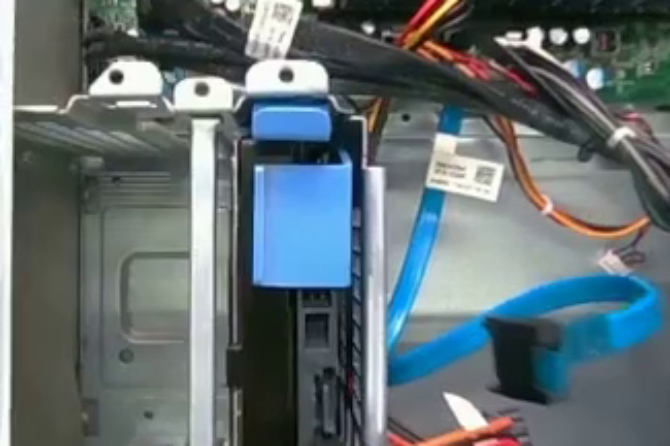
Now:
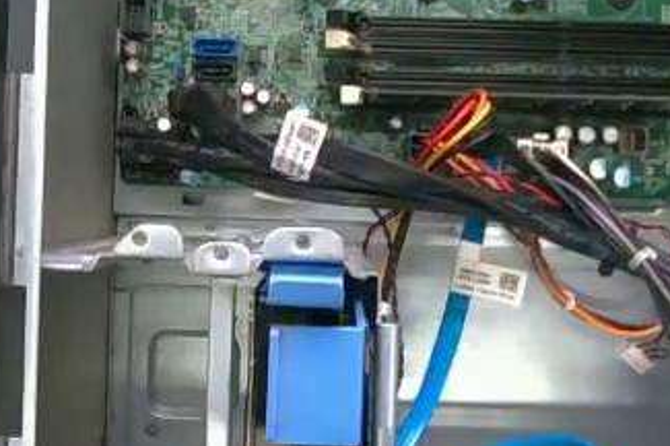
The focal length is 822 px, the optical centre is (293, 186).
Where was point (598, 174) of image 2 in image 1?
[572, 72]
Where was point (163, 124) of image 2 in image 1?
[132, 32]
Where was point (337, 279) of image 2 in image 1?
[323, 112]
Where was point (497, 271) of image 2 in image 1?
[473, 164]
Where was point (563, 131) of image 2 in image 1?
[535, 31]
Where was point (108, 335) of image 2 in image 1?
[78, 260]
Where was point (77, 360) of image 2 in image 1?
[48, 270]
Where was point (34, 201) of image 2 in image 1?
[4, 33]
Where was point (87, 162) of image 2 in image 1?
[54, 64]
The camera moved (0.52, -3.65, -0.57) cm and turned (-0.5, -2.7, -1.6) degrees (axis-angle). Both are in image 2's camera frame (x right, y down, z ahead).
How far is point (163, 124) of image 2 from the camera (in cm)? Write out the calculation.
Same point in image 1: (132, 32)
Lens distortion: small
Without the rotation = (132, 32) rotated by (0.5, 2.7, 1.6) degrees = (176, 22)
Disparity in y = 22 - 124 = -102 px
Pixels from centre = 22 - 186 = -164 px
Depth = (focal length · move down - pixels from centre · move ahead) / disparity = (822 · (-3.65) - (-164) · (-0.57)) / (-102) = (-3000.3 - 93.48) / (-102) = -3093.78 / (-102) = 30.3 cm
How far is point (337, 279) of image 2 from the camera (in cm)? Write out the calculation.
Same point in image 1: (323, 112)
Lens distortion: small
Without the rotation = (323, 112) rotated by (0.5, 2.7, 1.6) degrees = (364, 106)
Disparity in y = 106 - 279 = -173 px
Pixels from centre = 106 - 186 = -80 px
Depth = (focal length · move down - pixels from centre · move ahead) / disparity = (822 · (-3.65) - (-80) · (-0.57)) / (-173) = (-3000.3 - 45.6) / (-173) = -3045.9 / (-173) = 17.6 cm
